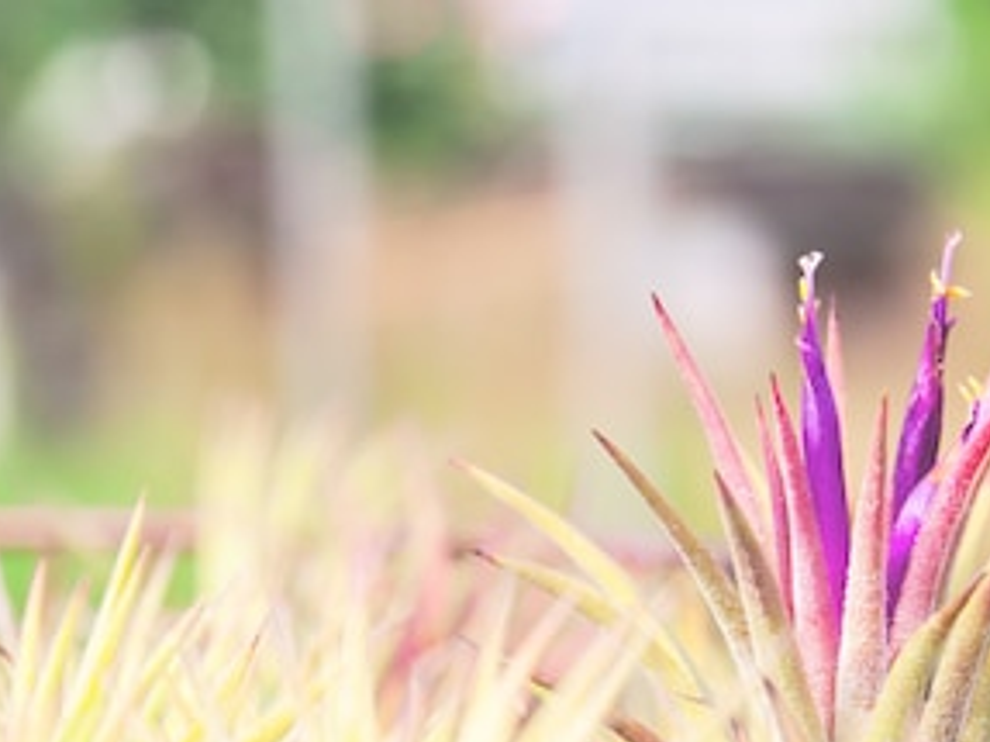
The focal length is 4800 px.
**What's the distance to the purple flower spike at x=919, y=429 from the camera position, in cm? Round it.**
64 centimeters.

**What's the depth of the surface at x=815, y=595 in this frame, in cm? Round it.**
63 centimeters.

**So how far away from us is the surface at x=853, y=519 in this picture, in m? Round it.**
0.63 meters.

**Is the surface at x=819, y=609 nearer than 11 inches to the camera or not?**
Nope.

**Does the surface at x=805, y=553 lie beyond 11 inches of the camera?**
Yep.

